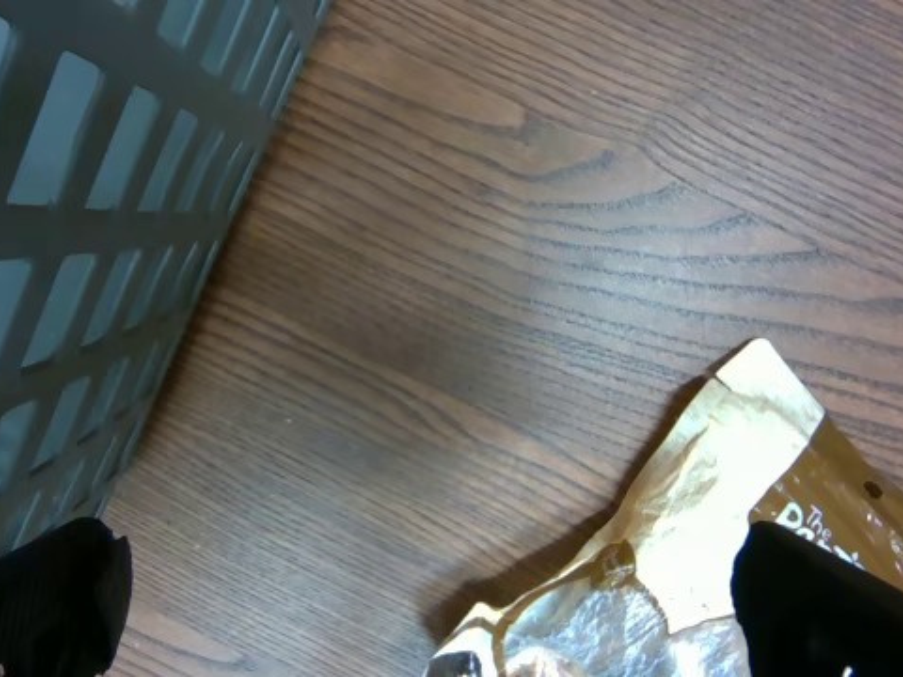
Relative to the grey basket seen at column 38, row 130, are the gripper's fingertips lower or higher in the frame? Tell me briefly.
In the frame, the gripper's fingertips appear lower than the grey basket seen at column 38, row 130.
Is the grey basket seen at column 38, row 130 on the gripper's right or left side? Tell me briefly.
It's left for the grey basket seen at column 38, row 130.
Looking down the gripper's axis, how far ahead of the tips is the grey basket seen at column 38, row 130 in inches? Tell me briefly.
1.1 inches.
